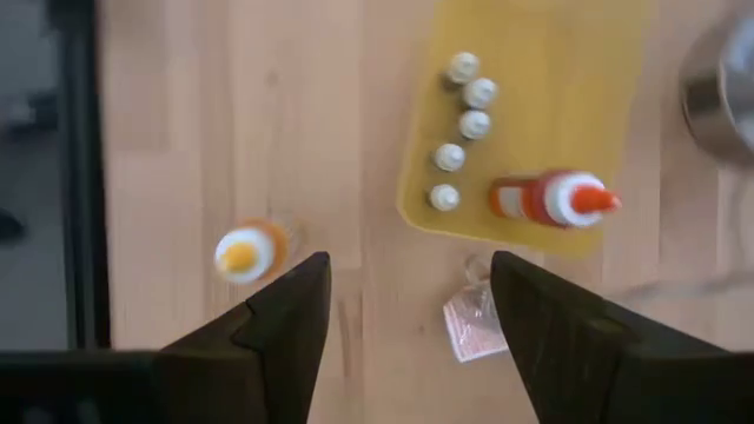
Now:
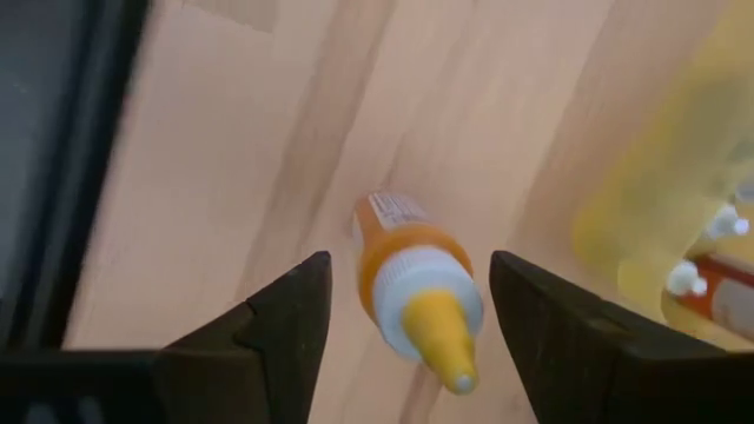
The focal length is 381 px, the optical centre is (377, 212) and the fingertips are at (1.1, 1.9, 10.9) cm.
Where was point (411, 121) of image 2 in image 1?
[268, 168]
